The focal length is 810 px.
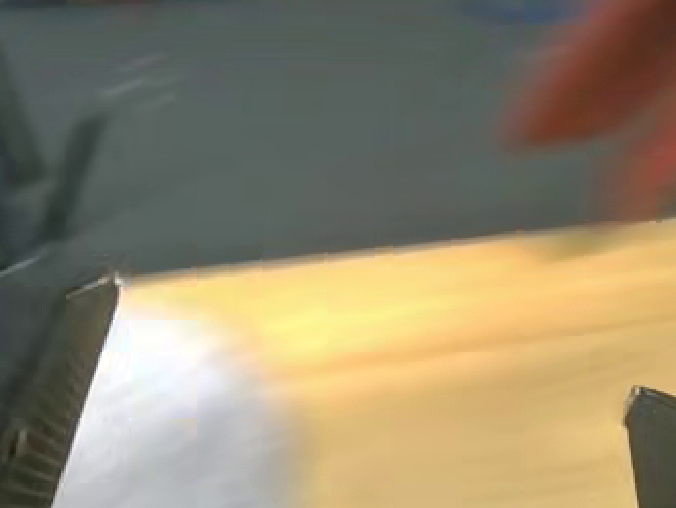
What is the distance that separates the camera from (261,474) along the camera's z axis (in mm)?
183

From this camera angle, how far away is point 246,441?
0.610 feet

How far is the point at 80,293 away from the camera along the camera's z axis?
0.280 feet

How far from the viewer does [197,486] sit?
0.181 metres

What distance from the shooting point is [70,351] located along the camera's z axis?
79 mm

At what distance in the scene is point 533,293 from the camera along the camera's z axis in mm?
210

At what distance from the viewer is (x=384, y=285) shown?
0.214 m

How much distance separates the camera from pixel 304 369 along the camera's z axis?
7.93 inches
